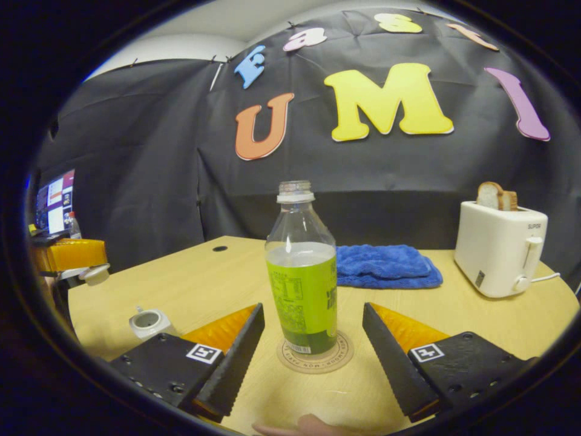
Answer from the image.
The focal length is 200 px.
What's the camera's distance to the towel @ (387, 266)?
Around 12.8 inches
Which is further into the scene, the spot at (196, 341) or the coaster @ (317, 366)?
The coaster @ (317, 366)
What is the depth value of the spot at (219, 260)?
Around 22.5 inches
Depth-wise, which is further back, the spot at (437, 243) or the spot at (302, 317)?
The spot at (437, 243)
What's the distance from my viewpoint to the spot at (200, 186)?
Around 43.5 inches
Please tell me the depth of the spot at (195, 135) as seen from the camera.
Around 42.0 inches
